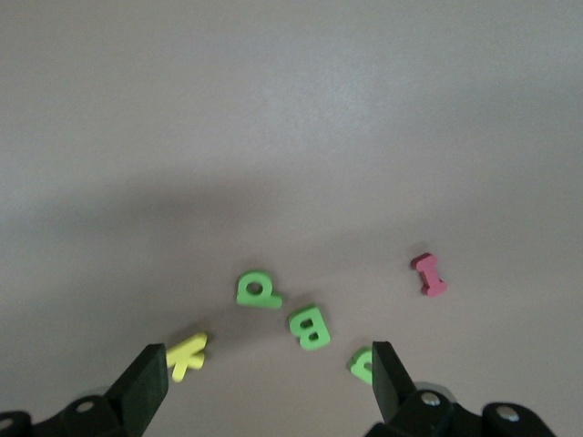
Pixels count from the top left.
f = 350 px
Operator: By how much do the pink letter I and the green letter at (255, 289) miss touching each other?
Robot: approx. 9.9 cm
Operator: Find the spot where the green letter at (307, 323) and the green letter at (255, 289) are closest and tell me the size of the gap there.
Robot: approx. 1.3 cm
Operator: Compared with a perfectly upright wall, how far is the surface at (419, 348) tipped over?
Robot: approx. 90°
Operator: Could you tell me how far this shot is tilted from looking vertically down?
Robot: approx. 13°
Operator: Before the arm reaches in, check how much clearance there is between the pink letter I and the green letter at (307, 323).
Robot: approx. 7.6 cm
